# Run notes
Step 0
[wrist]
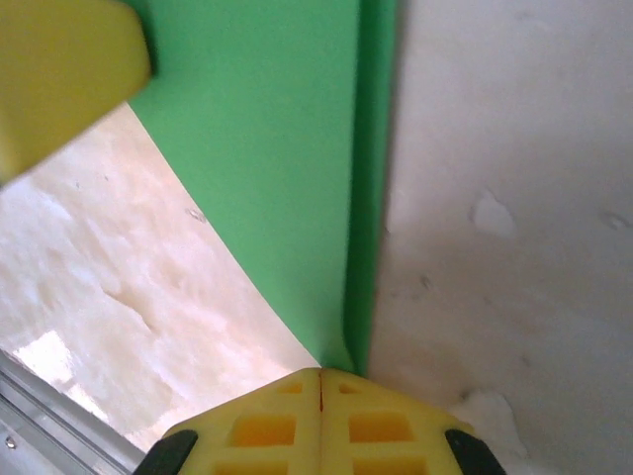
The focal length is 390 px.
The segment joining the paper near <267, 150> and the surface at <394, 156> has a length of 2.7 centimeters.
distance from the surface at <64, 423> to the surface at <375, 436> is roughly 22.0 centimeters
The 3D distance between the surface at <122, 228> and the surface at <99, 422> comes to 12.3 centimeters.
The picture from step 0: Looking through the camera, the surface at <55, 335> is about 17.4 centimeters away.
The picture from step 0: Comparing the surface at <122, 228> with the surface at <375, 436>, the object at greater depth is the surface at <122, 228>.
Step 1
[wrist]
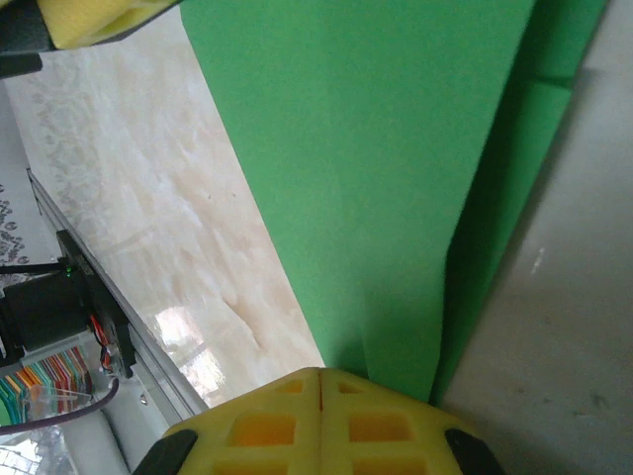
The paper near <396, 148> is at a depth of 6.5 centimeters.
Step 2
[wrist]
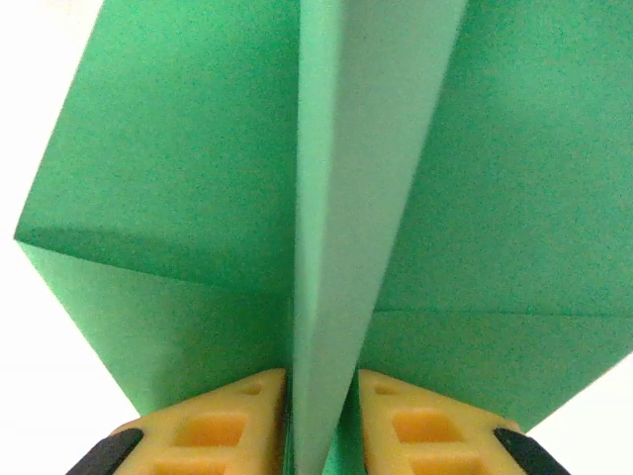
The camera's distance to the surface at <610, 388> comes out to 9.2 centimeters.
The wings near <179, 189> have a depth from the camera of 7.4 centimeters.
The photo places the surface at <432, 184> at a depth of 7.4 centimeters.
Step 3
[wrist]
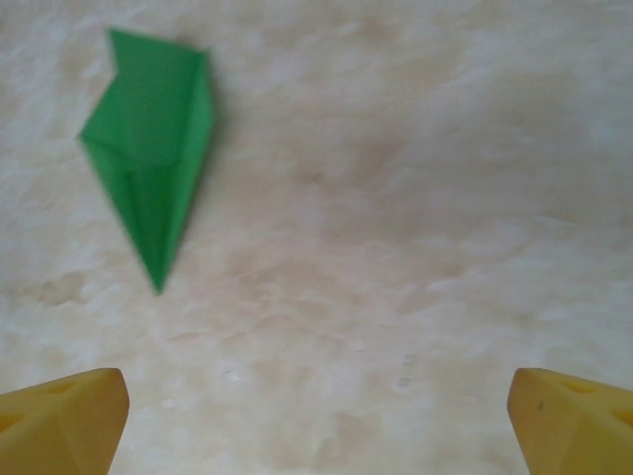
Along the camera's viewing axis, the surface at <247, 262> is 28.5 centimeters out.
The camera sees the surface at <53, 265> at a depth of 31.7 centimeters.
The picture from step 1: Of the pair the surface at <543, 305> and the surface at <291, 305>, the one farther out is the surface at <291, 305>.
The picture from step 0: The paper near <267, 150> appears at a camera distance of 7.9 centimeters.
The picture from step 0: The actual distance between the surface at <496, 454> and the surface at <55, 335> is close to 18.1 centimeters.
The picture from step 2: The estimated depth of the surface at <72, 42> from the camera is 8.1 centimeters.
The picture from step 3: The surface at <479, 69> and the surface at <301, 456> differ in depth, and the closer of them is the surface at <301, 456>.
